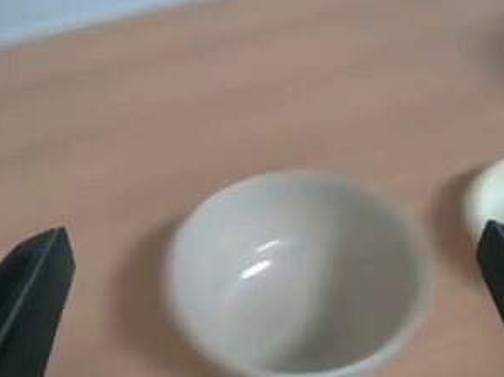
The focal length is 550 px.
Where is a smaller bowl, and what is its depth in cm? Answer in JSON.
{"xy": [296, 273], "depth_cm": 36.3}
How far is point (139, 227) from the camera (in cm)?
41.9
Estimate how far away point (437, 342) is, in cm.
33.8
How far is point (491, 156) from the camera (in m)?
0.452
